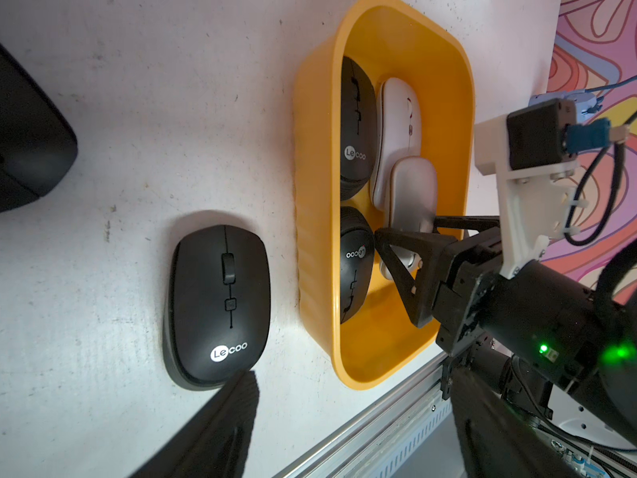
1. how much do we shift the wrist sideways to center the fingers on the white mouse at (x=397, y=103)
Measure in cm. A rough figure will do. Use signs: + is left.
-4
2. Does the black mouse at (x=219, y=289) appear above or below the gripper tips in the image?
above
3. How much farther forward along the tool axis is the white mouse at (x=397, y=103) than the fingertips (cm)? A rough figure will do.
19
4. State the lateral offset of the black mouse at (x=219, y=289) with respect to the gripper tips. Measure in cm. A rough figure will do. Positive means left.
8
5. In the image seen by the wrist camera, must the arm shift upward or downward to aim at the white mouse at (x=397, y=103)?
up
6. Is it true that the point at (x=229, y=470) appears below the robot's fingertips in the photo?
yes
